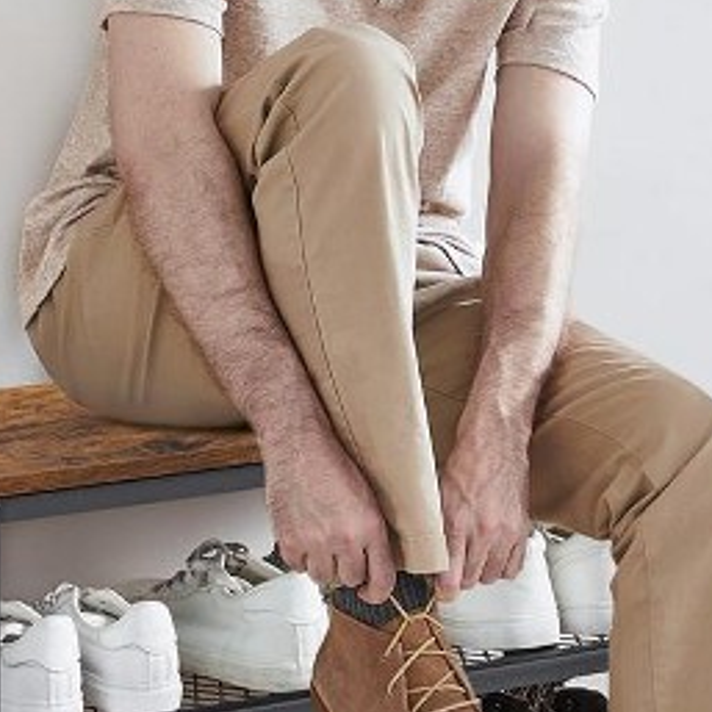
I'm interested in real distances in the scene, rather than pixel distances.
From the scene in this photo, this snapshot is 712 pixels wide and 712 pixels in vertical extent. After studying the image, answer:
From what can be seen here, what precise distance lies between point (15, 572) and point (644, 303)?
0.75 meters

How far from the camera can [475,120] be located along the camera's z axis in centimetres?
244

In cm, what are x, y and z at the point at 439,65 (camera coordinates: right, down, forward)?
(7, -25, 223)

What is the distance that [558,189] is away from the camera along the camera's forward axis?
2.12 m

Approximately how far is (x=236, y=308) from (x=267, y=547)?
710 millimetres

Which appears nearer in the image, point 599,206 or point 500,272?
point 500,272

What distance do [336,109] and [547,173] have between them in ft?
1.20

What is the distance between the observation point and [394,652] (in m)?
1.84

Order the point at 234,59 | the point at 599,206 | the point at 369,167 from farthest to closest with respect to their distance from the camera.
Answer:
1. the point at 599,206
2. the point at 234,59
3. the point at 369,167

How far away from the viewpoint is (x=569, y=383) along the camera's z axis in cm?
200

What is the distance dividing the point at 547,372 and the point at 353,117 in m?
0.32

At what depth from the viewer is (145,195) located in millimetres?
1935

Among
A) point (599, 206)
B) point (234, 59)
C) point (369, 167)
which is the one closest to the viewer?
point (369, 167)

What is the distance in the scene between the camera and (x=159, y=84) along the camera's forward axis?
6.46 ft

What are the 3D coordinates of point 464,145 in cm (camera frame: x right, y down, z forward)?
(9, -18, 228)

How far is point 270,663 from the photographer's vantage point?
221 centimetres

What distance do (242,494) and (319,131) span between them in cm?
77

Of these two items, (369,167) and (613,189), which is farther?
(613,189)

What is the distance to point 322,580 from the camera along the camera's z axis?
182cm

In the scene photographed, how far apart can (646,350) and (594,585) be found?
37 cm

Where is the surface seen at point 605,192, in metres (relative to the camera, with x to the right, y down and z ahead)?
(0.25, -0.17, 2.67)

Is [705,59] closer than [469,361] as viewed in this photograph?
No

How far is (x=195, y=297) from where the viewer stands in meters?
1.88
